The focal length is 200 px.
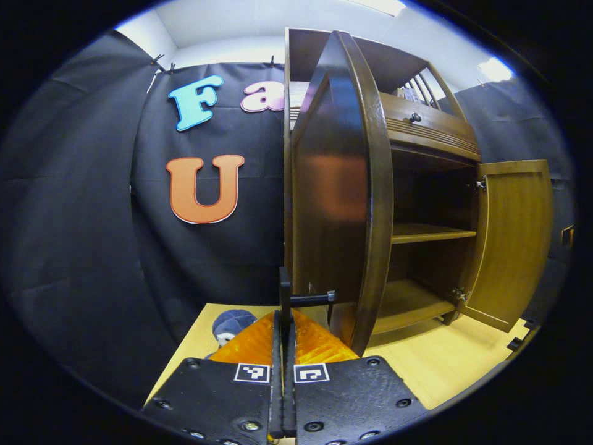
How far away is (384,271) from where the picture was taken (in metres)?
0.100

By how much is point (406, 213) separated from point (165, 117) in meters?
1.091

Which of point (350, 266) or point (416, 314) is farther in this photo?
point (416, 314)

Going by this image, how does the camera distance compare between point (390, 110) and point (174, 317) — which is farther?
point (174, 317)

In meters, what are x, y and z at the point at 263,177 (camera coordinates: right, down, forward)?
(-0.121, -0.191, 0.707)

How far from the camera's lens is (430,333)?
16.67 inches

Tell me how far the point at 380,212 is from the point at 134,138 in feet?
2.569

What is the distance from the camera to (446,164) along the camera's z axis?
41.7 cm

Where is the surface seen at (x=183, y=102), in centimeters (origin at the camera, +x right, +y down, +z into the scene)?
(-46.6, -58.1, 58.3)

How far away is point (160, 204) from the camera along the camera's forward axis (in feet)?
1.977

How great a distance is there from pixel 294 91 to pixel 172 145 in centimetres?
56.5

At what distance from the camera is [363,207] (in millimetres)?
102

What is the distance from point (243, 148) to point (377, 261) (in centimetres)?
71.9

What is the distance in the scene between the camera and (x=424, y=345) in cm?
37.6

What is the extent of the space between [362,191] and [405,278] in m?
0.820

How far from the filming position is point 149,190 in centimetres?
57.8

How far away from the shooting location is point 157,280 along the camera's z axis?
0.613 meters

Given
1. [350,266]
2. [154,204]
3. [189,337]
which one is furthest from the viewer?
[154,204]

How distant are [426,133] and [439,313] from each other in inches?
22.24

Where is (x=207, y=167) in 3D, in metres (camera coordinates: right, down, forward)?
(-0.330, -0.233, 0.656)

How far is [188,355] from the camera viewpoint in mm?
338

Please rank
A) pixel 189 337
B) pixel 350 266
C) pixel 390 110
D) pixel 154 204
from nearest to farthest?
1. pixel 350 266
2. pixel 390 110
3. pixel 189 337
4. pixel 154 204

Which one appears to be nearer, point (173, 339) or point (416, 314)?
point (416, 314)
